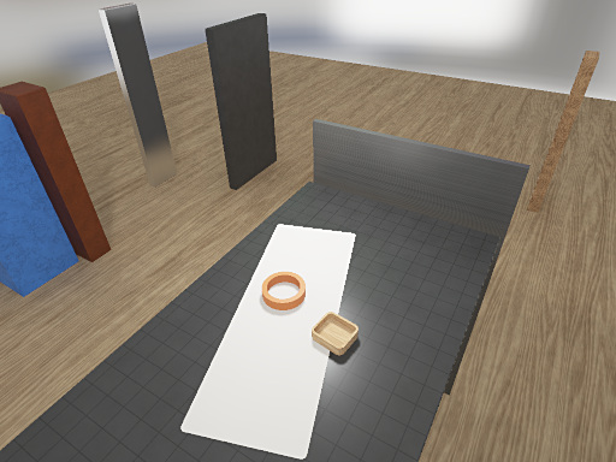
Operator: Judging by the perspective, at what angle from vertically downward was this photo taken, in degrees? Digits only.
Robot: 52
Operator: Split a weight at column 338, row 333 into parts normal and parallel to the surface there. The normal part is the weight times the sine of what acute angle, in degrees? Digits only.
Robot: 90
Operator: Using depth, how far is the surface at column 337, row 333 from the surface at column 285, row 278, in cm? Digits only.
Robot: 19.3
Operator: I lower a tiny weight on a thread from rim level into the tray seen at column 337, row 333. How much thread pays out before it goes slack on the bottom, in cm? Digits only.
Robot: 1.8
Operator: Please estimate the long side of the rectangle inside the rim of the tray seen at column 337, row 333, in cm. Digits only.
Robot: 6.9
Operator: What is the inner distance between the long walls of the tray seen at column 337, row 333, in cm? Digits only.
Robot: 6.1
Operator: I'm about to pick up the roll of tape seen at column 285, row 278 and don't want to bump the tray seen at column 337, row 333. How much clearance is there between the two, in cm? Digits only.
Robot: 7.2
